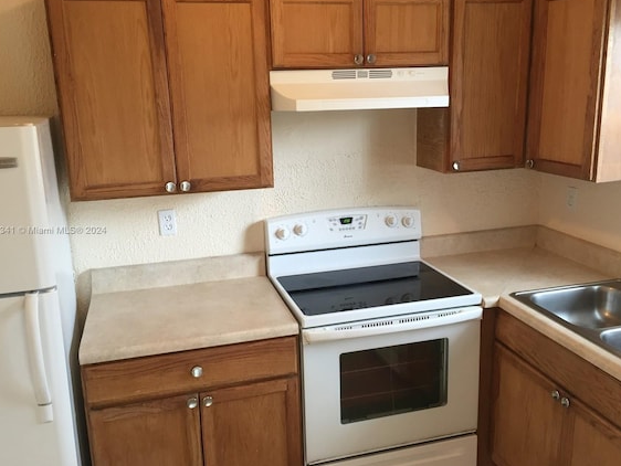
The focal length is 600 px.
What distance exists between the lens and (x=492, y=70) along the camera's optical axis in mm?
2406

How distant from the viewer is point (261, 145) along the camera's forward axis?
7.34 feet

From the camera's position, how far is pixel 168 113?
2120mm

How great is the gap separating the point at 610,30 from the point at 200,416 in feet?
6.41

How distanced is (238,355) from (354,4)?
4.35ft

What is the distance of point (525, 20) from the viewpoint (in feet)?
7.84

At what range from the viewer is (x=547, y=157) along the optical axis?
2432 mm

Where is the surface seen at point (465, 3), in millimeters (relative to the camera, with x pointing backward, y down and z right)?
(-2304, -879, 595)

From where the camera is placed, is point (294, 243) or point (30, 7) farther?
point (294, 243)

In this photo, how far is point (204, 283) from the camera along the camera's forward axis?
2.58 meters

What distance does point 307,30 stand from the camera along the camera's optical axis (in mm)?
2173

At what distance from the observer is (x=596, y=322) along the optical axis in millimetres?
2380

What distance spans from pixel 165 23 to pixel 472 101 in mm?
1212

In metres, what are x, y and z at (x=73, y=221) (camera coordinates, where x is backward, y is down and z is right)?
(-2.41, -0.05, -0.94)

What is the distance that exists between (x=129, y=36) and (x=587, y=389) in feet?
6.16

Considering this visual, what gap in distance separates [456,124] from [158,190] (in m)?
1.19

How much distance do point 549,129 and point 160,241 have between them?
1.64 m

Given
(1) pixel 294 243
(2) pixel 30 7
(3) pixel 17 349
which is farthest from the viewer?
(1) pixel 294 243

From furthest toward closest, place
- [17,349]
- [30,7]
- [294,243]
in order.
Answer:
[294,243], [30,7], [17,349]

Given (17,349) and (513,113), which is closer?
(17,349)

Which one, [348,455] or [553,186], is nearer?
[348,455]

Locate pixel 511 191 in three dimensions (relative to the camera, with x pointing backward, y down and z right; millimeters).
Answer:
(-2930, -202, 978)

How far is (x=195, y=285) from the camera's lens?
256 cm
